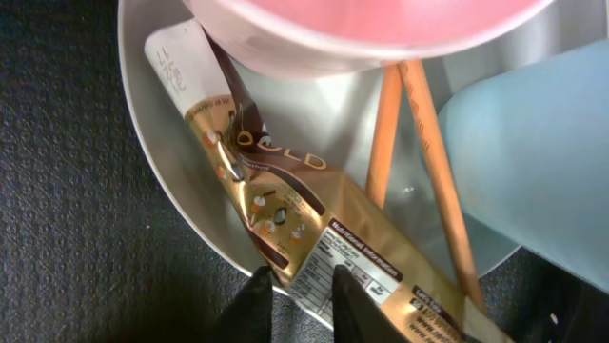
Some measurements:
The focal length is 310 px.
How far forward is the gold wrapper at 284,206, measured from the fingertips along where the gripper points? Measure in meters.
0.006

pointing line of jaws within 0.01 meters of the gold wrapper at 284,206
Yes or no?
no

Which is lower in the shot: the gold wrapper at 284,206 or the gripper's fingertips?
the gripper's fingertips

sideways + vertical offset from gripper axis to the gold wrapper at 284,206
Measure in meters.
0.005 to the left and 0.023 up

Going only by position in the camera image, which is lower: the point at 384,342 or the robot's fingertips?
the point at 384,342

